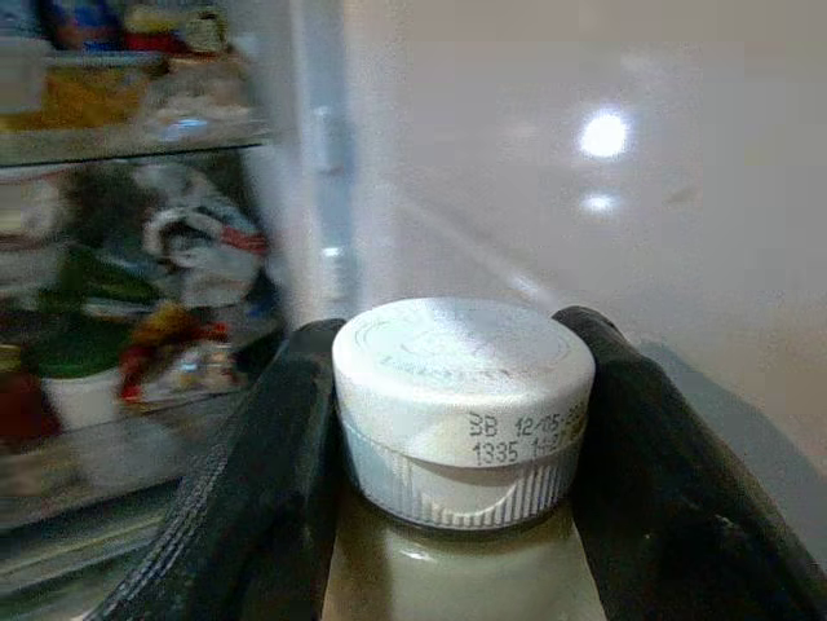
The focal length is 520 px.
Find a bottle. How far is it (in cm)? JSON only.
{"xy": [458, 426], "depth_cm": 5.9}
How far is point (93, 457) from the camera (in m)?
0.54
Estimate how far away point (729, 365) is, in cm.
9.5
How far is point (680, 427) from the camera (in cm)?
6.2
